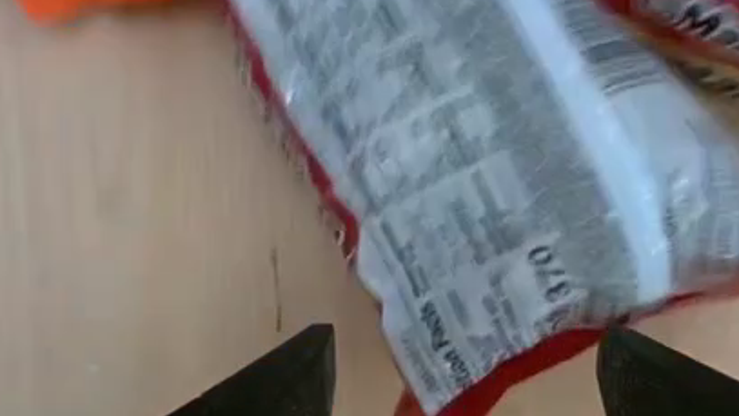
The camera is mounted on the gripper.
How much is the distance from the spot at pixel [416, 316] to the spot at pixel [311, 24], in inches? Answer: roughly 3.0 in
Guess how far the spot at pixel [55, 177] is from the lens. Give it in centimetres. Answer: roughly 16.4 cm
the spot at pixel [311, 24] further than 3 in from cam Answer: yes
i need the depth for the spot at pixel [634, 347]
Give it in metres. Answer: roughly 0.089 m
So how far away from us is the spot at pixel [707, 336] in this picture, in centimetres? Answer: roughly 16.8 cm
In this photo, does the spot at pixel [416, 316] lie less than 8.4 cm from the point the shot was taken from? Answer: no
